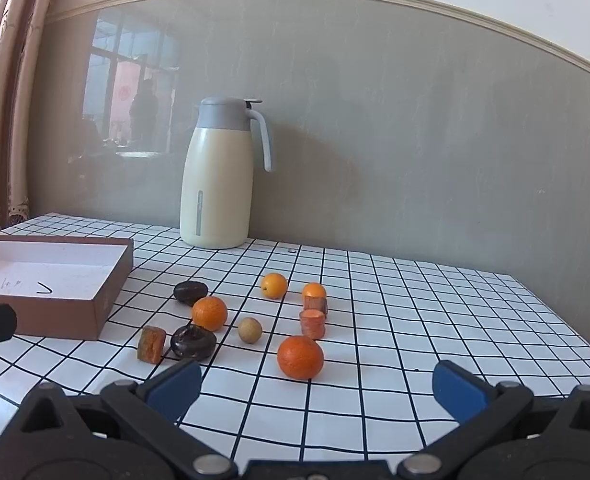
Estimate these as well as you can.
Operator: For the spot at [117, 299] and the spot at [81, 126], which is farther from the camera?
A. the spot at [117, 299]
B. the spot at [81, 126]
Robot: B
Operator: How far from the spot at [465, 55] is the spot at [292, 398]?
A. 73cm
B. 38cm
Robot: A
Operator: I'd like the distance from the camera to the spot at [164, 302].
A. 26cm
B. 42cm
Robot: B
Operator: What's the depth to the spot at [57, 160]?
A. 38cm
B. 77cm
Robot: B
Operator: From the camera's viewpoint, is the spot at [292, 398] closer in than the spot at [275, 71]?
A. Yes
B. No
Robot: A
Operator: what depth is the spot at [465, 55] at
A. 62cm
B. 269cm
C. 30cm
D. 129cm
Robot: A
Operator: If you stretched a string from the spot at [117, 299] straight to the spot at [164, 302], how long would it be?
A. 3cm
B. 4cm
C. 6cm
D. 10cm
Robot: C
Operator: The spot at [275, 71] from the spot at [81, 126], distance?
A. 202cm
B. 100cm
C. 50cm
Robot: C
